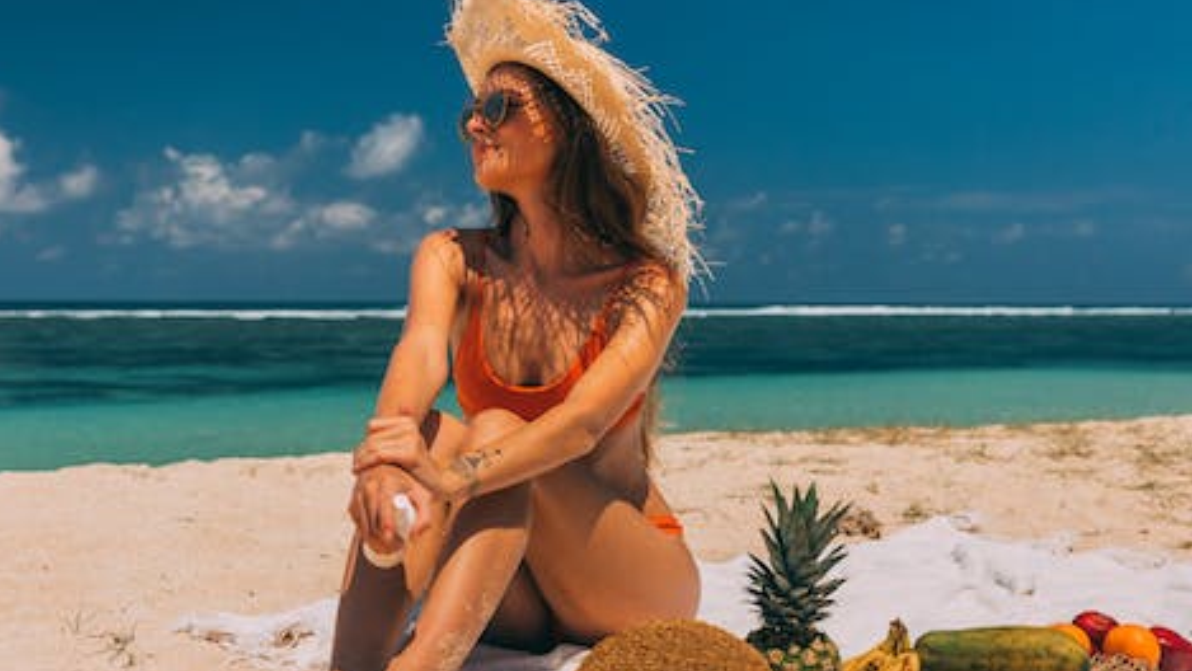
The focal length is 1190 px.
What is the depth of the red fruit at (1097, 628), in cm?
435.9
